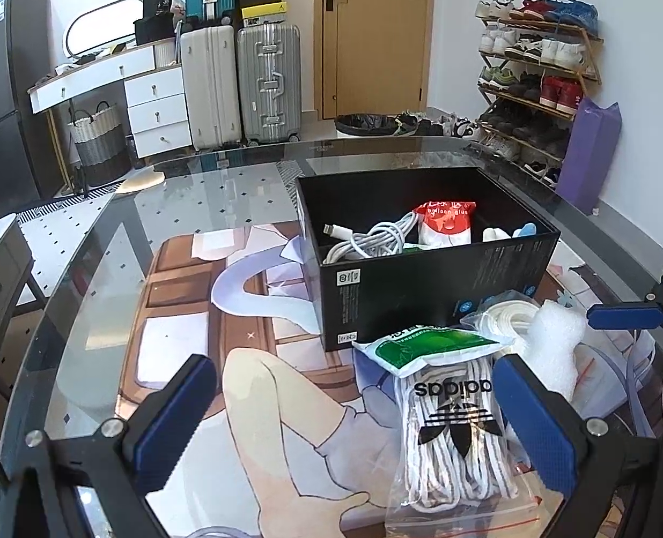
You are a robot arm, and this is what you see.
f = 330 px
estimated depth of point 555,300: 24.5 centimetres
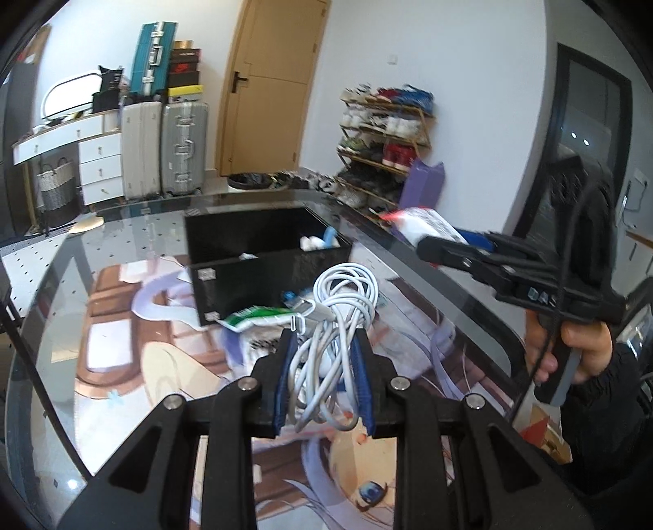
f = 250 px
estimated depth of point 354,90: 147.0 centimetres
